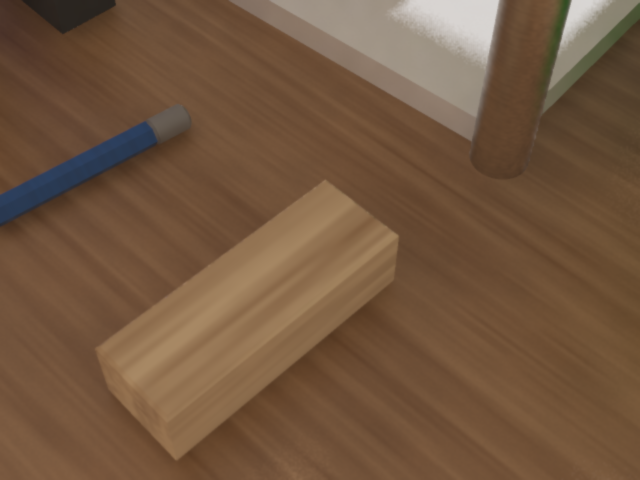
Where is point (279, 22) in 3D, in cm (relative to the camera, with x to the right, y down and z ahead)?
(-1.4, -7.5, 33.0)

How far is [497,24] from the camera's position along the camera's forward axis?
25.4cm

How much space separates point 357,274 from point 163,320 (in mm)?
51

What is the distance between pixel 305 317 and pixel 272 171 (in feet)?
0.224

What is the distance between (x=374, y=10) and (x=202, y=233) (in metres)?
0.103

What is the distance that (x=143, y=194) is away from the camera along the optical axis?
0.287 m

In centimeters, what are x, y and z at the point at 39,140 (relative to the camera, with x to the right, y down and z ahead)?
(-8.7, -3.1, 30.0)

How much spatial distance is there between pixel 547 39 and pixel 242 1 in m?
0.127

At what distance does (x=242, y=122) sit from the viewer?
305mm

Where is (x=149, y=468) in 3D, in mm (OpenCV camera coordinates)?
(-41, 55, 233)

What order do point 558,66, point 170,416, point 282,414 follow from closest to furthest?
1. point 170,416
2. point 282,414
3. point 558,66

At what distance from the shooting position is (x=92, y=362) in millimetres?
251

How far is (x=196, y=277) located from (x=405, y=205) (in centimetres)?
7.4

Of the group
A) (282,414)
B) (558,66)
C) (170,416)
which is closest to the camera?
(170,416)

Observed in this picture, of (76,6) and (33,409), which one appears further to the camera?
(76,6)

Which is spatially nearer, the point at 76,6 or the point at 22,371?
the point at 22,371

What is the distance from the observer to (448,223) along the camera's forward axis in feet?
0.921

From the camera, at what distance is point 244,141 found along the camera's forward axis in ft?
0.985

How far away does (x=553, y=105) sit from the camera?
0.311 meters

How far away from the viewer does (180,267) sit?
0.270 m

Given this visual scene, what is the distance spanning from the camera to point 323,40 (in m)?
0.320

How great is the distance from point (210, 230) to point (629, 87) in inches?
5.79
